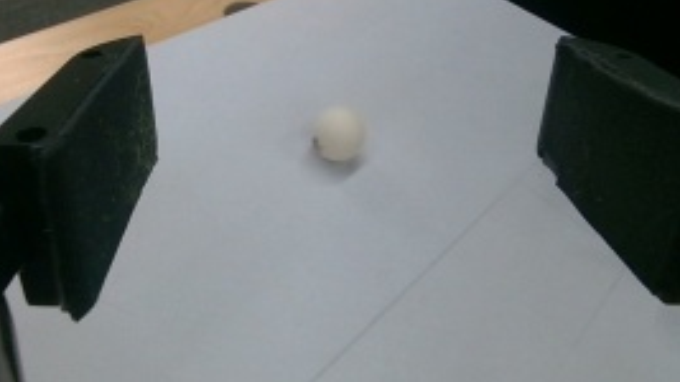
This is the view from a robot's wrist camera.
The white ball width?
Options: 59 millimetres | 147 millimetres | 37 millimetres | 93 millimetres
37 millimetres
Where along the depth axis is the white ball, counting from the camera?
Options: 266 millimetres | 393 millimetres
393 millimetres
